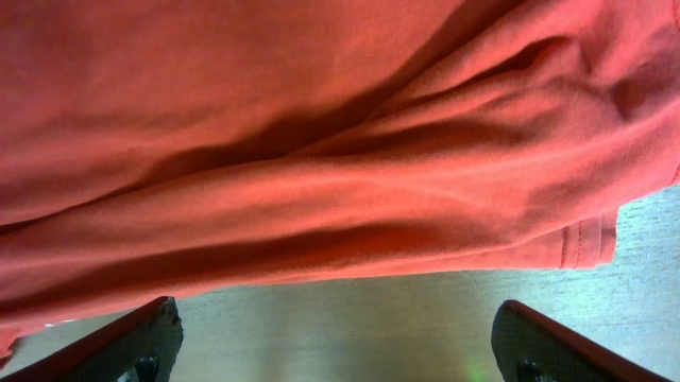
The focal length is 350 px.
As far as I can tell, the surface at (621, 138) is 0.145 m from the camera.
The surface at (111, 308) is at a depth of 0.232 m.
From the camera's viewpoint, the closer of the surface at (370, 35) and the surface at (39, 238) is the surface at (370, 35).
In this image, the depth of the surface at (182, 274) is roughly 0.212 m.
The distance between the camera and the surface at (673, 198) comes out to 0.165 m.
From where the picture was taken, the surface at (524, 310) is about 0.083 m away.
